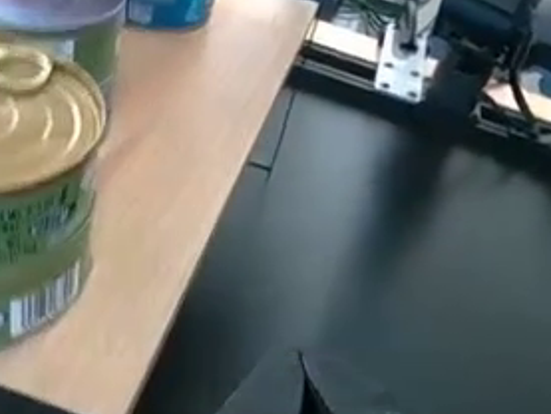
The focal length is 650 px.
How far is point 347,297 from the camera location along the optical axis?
0.47 m

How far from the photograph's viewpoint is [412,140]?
668 mm

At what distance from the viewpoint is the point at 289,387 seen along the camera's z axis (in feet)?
0.28

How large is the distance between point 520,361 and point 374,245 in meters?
0.14

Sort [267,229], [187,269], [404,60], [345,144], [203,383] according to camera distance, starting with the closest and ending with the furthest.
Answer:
[187,269], [203,383], [267,229], [345,144], [404,60]

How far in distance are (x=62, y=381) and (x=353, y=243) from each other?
350 mm

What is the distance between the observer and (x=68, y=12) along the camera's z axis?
0.24 meters

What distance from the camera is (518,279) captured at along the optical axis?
0.53 m

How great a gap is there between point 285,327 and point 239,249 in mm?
78

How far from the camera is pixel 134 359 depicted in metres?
0.20

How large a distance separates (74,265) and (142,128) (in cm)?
11.7

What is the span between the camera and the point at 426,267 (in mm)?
516

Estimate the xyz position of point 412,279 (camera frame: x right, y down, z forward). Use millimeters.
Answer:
(105, 57, 501)

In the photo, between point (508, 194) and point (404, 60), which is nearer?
point (508, 194)

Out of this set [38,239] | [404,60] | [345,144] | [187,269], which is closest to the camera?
[38,239]

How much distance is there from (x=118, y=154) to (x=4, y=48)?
86 mm

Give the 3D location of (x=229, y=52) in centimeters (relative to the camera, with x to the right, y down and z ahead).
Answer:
(-2.7, -8.9, 38.6)

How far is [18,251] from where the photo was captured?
17.6cm

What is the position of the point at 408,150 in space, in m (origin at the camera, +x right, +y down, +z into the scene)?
(0.131, -0.055, 0.652)

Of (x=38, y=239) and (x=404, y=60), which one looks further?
(x=404, y=60)

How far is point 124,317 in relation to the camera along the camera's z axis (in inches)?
8.50

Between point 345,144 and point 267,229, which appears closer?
point 267,229

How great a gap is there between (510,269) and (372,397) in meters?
0.49
